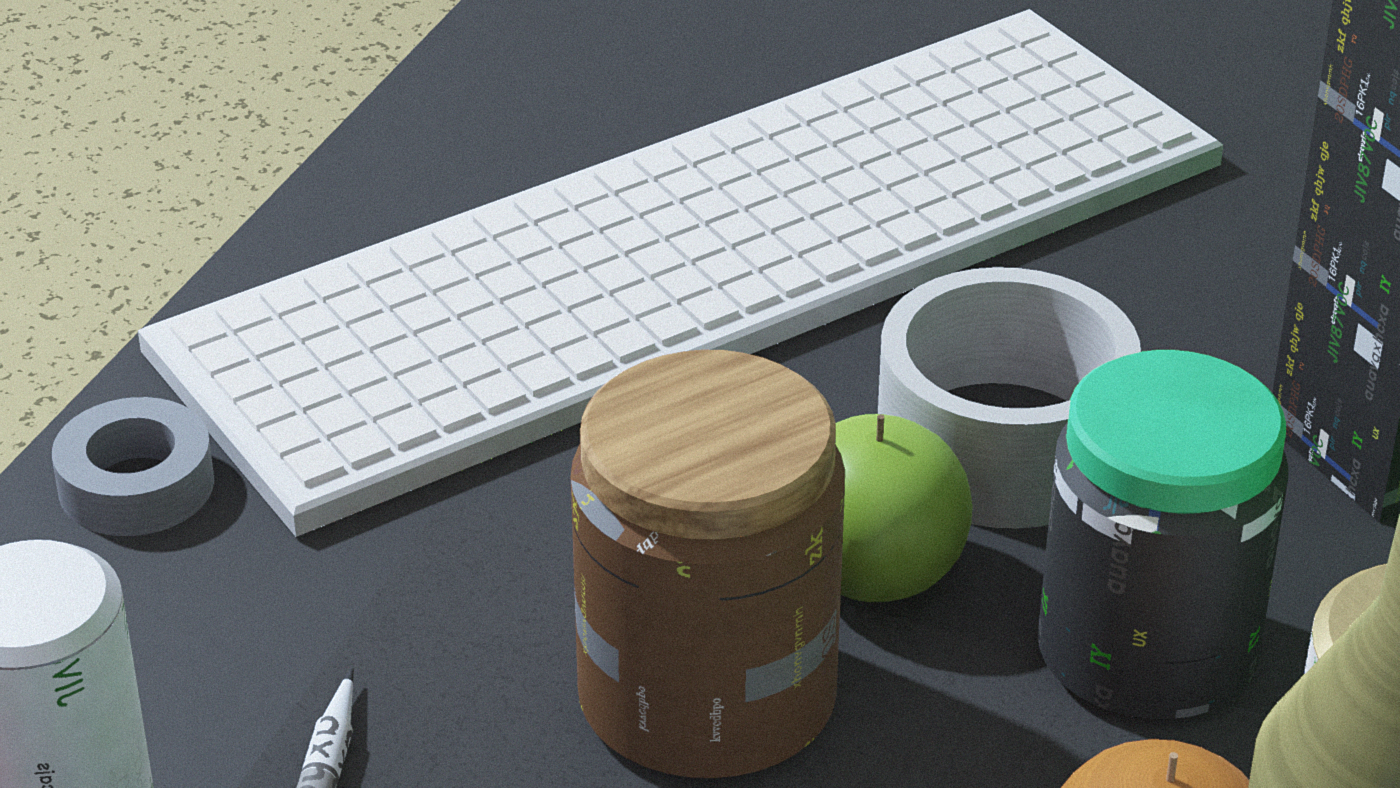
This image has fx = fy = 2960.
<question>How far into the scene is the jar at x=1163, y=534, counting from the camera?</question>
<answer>About 36.6 inches</answer>
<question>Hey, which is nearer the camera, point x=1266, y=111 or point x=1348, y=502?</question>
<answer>Point x=1348, y=502</answer>
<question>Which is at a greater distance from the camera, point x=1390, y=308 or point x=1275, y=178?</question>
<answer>Point x=1275, y=178</answer>
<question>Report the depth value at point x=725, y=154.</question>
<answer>About 48.3 inches</answer>
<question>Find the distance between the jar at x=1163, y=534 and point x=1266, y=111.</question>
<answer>About 15.8 inches</answer>
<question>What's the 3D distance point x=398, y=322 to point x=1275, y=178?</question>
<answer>About 14.8 inches</answer>
